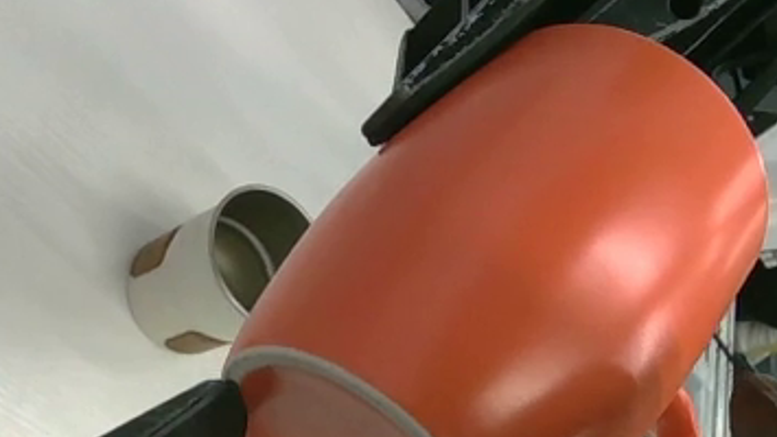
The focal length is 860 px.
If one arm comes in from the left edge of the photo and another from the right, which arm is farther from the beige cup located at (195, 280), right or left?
right
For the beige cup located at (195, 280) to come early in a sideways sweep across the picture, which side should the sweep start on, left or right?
left
